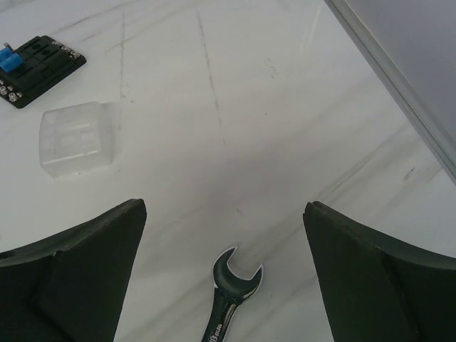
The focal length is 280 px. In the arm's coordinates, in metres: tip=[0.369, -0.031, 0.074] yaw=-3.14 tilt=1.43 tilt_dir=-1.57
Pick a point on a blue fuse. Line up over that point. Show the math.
Blue fuse: at (13, 62)
Spot straight below the gripper: (222, 243)
Gap right in the picture ≈ -0.200 m
Gap up in the picture ≈ 0.163 m
Picture right, in the arm's axes = (cos(yaw), sin(yaw)) = (cos(-3.14), sin(-3.14)) = (-1.000, -0.002)
Picture up, in the arm's axes = (-sin(yaw), cos(yaw)) = (0.002, -1.000)
Move = gap right · picture right + gap up · picture up = -0.200 · (-1.000, -0.002) + 0.163 · (0.002, -1.000) = (0.200, -0.163) m
Target = tip + move = (0.369, -0.031) + (0.200, -0.163) = (0.569, -0.194) m
Distance to move = √(0.200² + (-0.163)²) = 0.258 m
Lined up before the move (within 0.02 m)? 0.258 ≥ 0.02, so no
